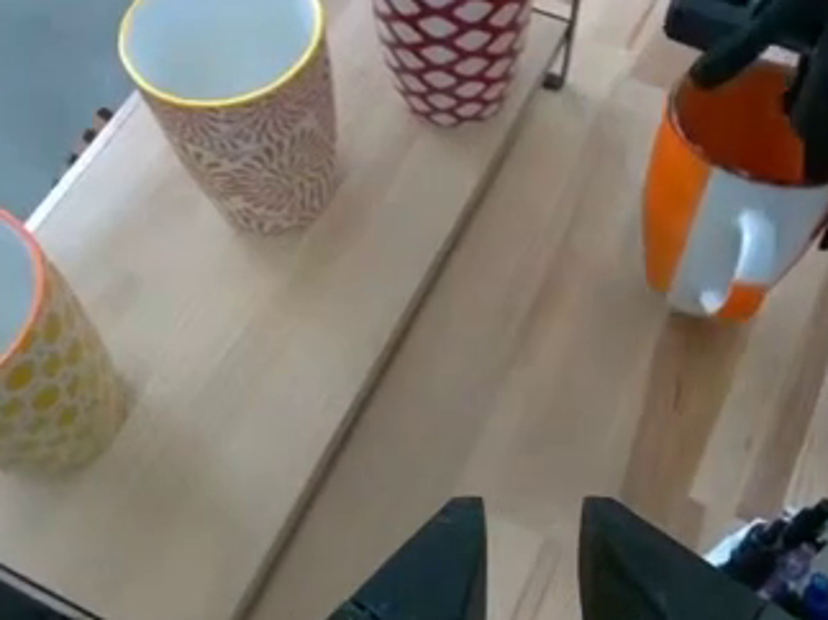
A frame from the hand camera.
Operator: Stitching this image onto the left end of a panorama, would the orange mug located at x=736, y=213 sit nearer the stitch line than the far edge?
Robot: yes
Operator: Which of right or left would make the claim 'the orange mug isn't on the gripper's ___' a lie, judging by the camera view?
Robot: right
